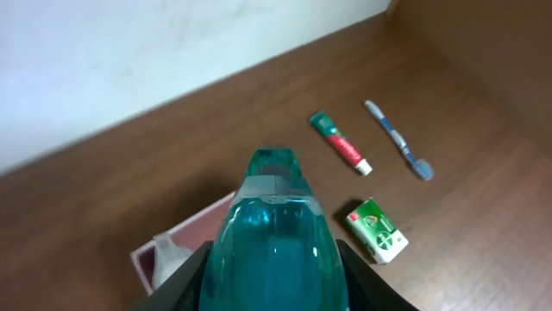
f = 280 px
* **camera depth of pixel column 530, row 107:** 588 mm
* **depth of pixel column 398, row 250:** 418 mm
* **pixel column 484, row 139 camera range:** 574 mm
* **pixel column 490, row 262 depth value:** 457 mm
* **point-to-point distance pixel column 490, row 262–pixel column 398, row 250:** 176 mm
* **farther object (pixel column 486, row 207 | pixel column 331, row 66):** pixel column 331, row 66
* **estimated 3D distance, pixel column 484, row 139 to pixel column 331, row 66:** 352 mm
